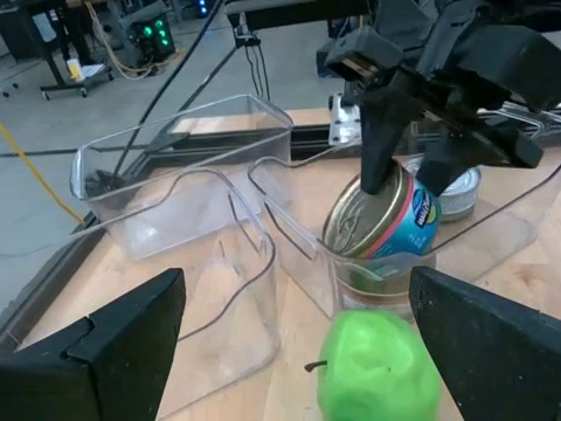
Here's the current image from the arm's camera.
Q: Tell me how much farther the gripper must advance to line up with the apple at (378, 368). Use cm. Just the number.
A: 7.2
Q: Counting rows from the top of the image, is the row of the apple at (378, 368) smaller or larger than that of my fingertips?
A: larger
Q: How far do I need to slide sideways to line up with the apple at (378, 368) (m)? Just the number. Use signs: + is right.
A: +0.053
